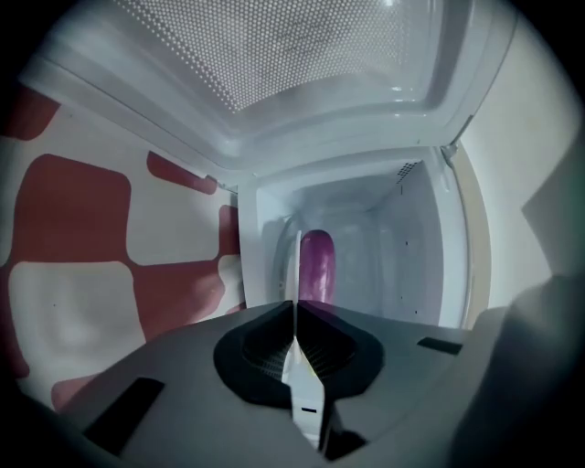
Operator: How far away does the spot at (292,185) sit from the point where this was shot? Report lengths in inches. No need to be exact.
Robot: roughly 6 in
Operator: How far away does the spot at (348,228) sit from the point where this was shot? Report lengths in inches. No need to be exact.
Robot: roughly 13 in
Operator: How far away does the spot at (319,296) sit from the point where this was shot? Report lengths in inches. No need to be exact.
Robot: roughly 6 in
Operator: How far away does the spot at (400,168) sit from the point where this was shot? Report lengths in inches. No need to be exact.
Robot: roughly 4 in
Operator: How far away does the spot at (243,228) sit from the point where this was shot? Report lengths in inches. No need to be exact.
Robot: roughly 6 in
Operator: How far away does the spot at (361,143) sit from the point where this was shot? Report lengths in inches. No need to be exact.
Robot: roughly 4 in
